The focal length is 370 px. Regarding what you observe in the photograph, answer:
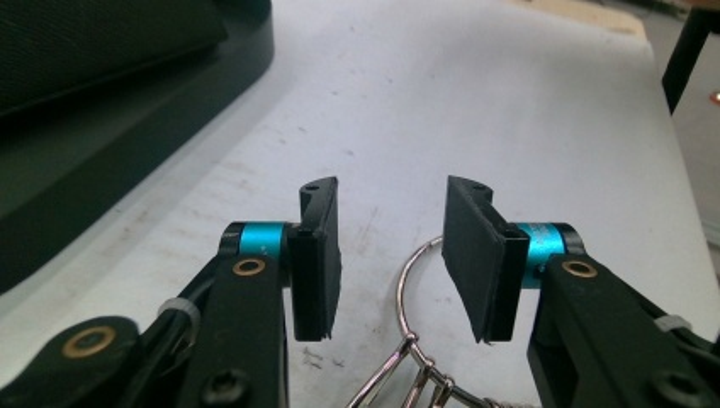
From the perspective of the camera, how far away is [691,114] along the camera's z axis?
152.7cm

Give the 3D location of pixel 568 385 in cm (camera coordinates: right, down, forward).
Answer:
(4.0, 3.4, 7.0)

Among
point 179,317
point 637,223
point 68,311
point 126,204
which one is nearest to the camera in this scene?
point 179,317

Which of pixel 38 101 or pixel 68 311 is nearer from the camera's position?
pixel 68 311

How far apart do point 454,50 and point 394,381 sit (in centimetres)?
25.1

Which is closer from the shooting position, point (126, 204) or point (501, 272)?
point (501, 272)

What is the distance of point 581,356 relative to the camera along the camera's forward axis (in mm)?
58

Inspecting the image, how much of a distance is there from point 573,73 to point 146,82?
0.306 metres

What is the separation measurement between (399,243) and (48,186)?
5.58 inches

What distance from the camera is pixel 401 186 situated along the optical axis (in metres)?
0.194

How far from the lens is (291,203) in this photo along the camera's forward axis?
18.0 cm

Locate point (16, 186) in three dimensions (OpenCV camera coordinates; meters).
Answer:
(-0.161, -0.008, 0.171)

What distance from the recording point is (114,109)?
211 mm

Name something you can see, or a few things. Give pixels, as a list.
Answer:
- key ring (406, 289)

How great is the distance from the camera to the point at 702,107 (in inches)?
61.62

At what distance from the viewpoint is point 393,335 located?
5.70 inches

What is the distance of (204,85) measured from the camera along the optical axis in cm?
19.5

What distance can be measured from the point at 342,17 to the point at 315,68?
0.267 feet
